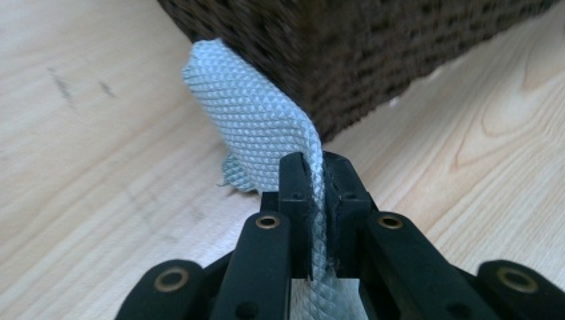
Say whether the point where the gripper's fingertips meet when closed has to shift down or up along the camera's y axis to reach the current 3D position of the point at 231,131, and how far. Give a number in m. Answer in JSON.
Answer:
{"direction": "up", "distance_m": 0.018}

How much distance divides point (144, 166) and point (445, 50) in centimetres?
17.5

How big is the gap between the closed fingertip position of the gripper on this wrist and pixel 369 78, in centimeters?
5.6

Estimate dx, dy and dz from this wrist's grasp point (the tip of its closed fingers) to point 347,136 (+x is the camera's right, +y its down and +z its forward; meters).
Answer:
(0.025, -0.019, 0.047)

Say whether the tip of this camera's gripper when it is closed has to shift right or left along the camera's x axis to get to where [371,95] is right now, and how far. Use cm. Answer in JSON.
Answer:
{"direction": "right", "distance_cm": 3.5}

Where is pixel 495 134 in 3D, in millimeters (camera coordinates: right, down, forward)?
(119, -14, 159)

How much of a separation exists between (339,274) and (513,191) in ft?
0.40

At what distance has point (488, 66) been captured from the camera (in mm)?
178

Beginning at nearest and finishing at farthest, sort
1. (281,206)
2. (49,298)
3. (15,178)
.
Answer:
(281,206) < (49,298) < (15,178)

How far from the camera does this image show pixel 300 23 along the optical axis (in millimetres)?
87

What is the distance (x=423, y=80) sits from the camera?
173 millimetres

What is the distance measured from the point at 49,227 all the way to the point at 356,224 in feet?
0.49

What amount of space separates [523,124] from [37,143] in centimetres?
27.2

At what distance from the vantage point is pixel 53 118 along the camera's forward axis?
16.5cm

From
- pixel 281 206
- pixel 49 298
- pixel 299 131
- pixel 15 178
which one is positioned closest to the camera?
pixel 281 206

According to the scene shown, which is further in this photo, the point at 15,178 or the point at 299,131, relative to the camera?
the point at 15,178

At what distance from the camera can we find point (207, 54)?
0.400ft

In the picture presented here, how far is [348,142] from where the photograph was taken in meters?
0.16

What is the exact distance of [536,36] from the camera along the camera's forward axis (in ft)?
0.61

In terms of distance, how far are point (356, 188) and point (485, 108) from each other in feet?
0.44

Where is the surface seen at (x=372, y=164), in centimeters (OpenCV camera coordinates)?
(4.8, 0.3, 15.2)

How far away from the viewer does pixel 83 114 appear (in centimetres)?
16.6

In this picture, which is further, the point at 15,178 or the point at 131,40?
the point at 131,40

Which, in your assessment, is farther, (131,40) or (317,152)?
(131,40)

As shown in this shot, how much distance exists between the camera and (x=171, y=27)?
194 millimetres

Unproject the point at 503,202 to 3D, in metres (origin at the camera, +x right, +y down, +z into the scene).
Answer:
(0.111, 0.021, 0.143)
